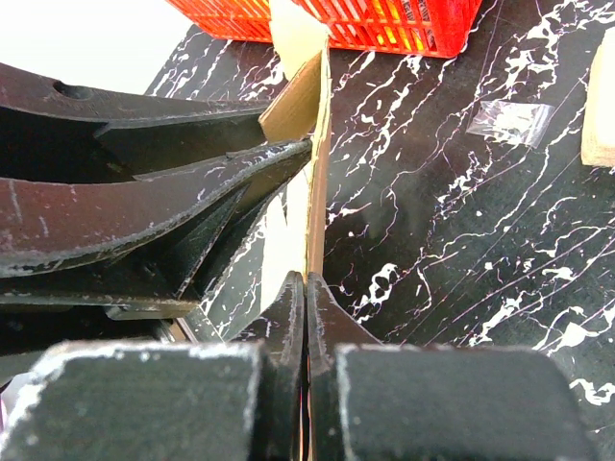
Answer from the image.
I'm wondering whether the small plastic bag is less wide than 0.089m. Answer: yes
